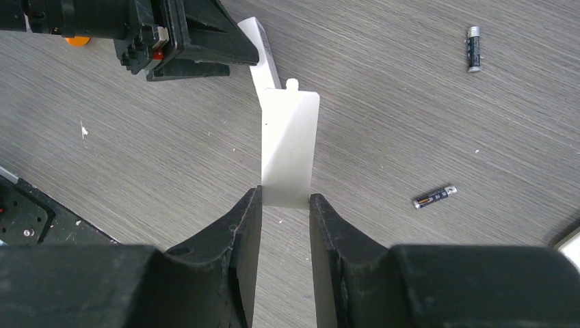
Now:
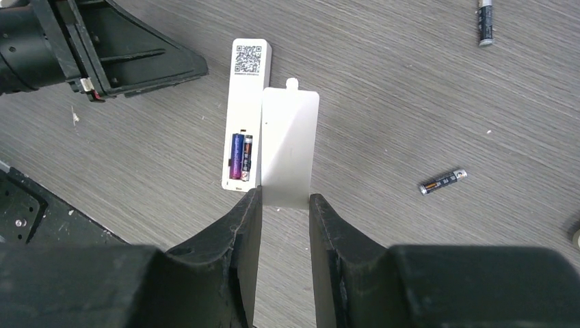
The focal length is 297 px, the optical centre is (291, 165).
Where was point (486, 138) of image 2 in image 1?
[475, 157]
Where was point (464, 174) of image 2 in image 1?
[454, 190]
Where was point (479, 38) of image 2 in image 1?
[468, 65]
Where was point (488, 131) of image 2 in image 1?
[476, 151]
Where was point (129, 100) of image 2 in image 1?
[137, 116]
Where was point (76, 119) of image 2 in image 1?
[84, 132]
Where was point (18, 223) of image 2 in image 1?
[26, 233]
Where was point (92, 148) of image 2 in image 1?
[100, 161]
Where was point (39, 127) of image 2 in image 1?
[48, 140]
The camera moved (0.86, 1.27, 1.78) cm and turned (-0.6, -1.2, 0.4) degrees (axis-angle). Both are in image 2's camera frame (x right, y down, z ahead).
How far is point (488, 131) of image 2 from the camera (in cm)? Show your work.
Same point in image 1: (476, 151)
Lens distortion: small
Corrected for the turn = (476, 151) rotated by (0.6, 1.2, -0.4) degrees = (485, 146)
Parallax in y = 146 − 131 = 15 px
Pixels from centre = 146 − 165 = -19 px
Depth = (focal length × move down − pixels from centre × move ahead) / parallax = (297 × 1.27 − (-19) × 1.78) / 15 = (377.19 − (-33.82)) / 15 = 411.01 / 15 = 27.4 cm
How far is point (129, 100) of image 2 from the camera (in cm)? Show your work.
Same point in image 1: (137, 116)
Lens distortion: small
Corrected for the turn = (137, 116) rotated by (0.6, 1.2, -0.4) degrees = (144, 114)
Parallax in x = 144 − 129 = 15 px
Pixels from centre = 144 − 291 = -147 px
Depth = (focal length × move right − pixels from centre × move ahead) / parallax = (297 × 0.86 − (-147) × 1.78) / 15 = (255.42 − (-261.66)) / 15 = 517.08 / 15 = 34.5 cm
